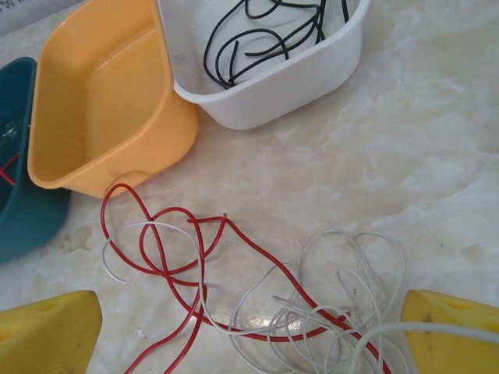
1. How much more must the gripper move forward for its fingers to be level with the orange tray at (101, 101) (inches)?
Roughly 13 inches.
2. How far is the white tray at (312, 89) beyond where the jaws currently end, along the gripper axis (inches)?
Estimated 7 inches.
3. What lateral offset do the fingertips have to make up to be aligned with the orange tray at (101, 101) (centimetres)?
Roughly 18 centimetres left for the orange tray at (101, 101).
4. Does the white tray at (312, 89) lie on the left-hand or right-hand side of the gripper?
Right.
